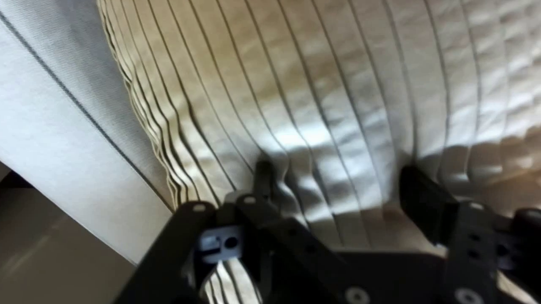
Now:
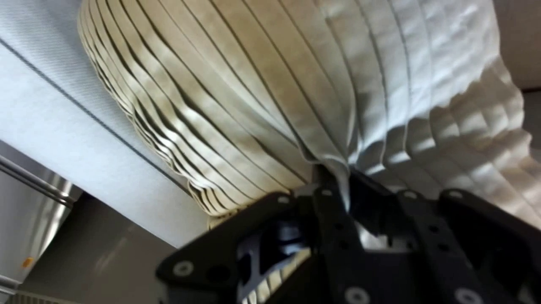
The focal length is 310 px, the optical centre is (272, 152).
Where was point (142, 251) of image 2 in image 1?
[68, 255]
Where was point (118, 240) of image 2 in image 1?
[39, 239]
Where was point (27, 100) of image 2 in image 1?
out of view
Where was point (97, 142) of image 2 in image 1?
[61, 121]
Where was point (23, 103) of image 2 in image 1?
out of view
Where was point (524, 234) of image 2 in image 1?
on the gripper
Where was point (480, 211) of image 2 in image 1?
on the gripper
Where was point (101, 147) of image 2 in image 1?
[64, 128]
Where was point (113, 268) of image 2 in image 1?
[27, 271]
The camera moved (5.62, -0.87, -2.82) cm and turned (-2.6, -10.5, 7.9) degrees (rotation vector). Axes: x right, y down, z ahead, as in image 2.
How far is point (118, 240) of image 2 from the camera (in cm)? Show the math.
Match in image 1: (39, 239)
Lens distortion: small
Without the rotation = (39, 239) rotated by (2.6, 10.5, -7.9) degrees = (131, 240)
Shift in x = 131 - 118 = 13 px
Pixels from centre = 131 - 272 = -141 px
Depth = (focal length * move right - pixels from centre * move ahead) / shift = (310 * 5.62 - (-141) * (-2.82)) / 13 = (1742.2 - 397.62) / 13 = 1344.58 / 13 = 103.4 cm
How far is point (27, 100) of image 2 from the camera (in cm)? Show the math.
Match in image 1: out of view, so can't triangulate
Depth ~ 33.7 cm
